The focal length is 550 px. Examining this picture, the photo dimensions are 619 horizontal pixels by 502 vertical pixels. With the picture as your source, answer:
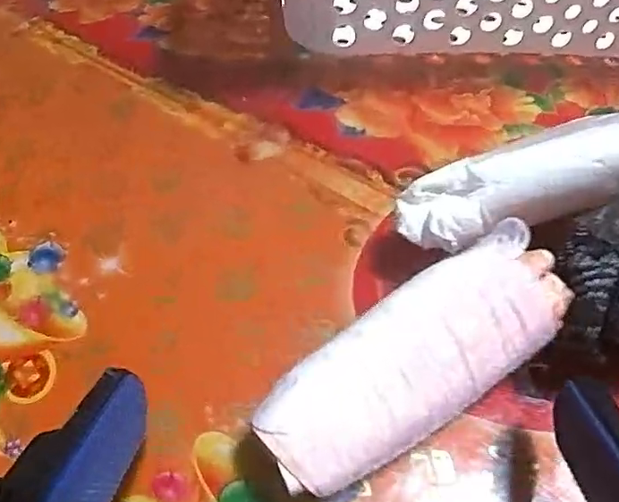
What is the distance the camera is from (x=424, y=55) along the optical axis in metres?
0.228

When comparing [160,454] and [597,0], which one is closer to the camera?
[160,454]

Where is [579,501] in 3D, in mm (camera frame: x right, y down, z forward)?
(66, 64, 115)

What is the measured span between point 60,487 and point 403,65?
20.5 cm

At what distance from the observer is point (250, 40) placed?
0.783 feet

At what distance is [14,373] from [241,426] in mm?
69

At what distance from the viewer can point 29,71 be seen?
9.19 inches

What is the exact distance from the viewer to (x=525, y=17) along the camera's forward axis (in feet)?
0.630

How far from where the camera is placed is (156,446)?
0.129 metres

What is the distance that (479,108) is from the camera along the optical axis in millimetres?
206

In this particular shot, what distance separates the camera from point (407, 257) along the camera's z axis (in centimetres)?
16.3

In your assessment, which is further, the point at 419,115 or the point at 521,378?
the point at 419,115

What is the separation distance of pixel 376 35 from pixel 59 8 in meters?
0.197

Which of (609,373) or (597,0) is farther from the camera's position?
(597,0)

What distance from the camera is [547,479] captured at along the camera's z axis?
0.119 m

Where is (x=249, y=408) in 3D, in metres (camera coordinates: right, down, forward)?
(-0.016, 0.040, 0.135)

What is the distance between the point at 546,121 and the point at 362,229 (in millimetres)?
96

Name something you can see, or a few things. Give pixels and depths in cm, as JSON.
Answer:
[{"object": "pink roll", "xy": [410, 371], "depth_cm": 10.7}]
